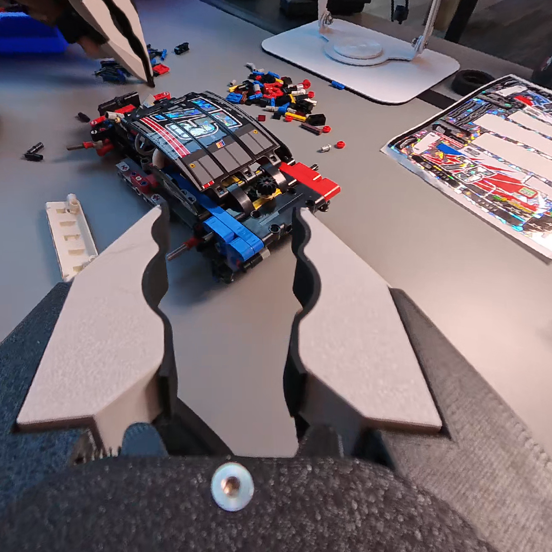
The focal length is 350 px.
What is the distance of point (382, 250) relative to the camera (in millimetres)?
272

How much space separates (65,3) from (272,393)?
0.39 m

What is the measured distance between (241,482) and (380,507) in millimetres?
19

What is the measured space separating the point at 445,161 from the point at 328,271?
0.29 m

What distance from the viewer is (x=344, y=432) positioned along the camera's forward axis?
7.2cm

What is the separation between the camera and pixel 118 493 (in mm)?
50

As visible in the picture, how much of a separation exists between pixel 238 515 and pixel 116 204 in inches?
10.86

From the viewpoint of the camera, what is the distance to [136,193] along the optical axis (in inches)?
11.17

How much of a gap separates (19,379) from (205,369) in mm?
148

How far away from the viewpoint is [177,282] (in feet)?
0.79

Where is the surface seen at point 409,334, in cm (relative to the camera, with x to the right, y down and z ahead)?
(2.9, 1.2, 8.4)

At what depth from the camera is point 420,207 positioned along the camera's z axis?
0.990 feet

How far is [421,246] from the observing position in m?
0.28

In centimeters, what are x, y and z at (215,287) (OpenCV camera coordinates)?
(-4.3, 0.7, 24.0)

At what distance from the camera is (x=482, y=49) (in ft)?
6.93

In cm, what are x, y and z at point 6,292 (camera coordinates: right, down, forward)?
(-18.5, 1.1, 22.1)

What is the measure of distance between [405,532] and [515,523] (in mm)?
18

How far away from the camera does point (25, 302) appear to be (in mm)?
220
